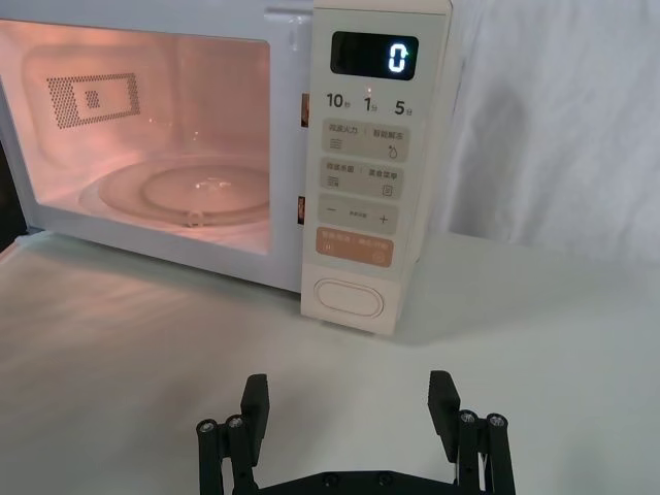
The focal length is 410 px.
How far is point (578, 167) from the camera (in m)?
0.54
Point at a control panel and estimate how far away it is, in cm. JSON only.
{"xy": [371, 156], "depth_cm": 26.8}
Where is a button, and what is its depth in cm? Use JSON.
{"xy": [351, 299], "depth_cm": 32.3}
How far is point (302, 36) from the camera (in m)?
0.25
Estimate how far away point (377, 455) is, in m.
0.25
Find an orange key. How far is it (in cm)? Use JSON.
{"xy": [356, 248], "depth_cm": 30.1}
